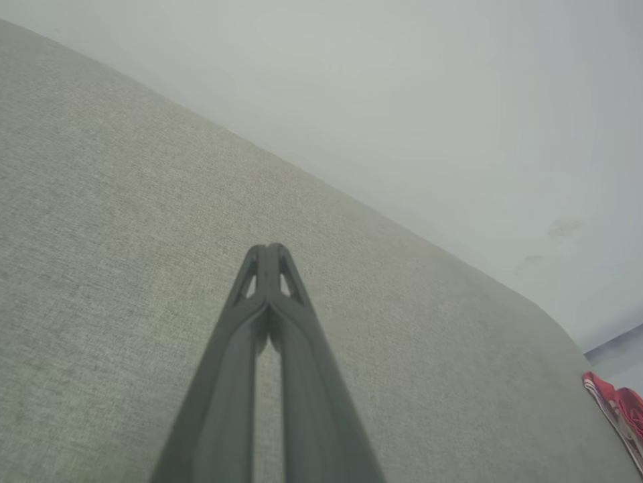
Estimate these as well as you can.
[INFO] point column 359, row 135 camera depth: 64 cm
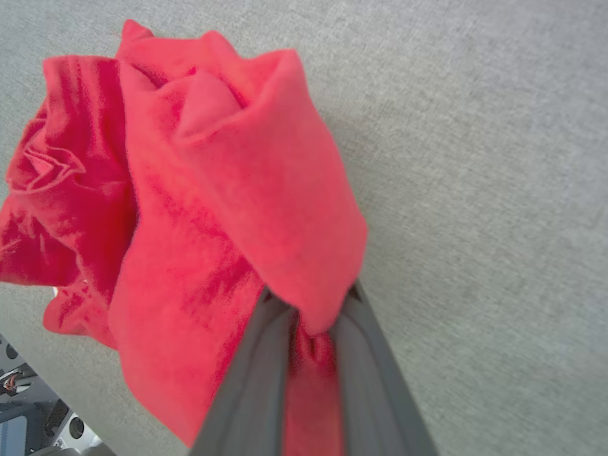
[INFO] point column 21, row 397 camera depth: 48 cm
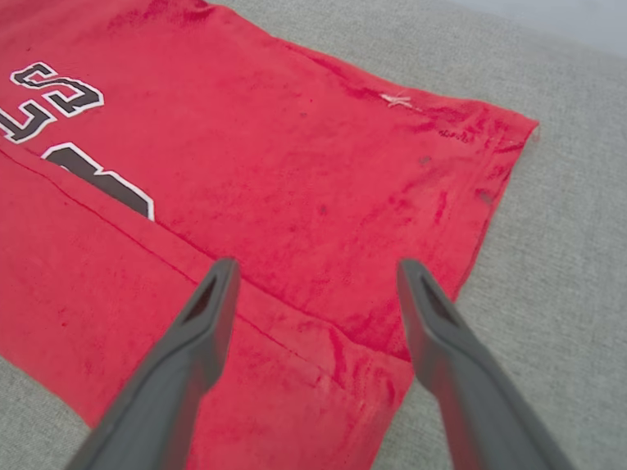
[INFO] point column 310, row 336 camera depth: 17 cm
